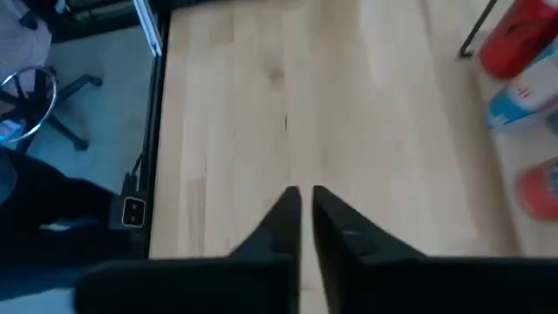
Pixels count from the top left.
lens-to-spot at x=150, y=216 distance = 46.5cm.
closer to camera (the spot at x=336, y=261 vs the spot at x=115, y=146) = The spot at x=336, y=261.
the spot at x=87, y=102 depth estimate = 157.8cm.
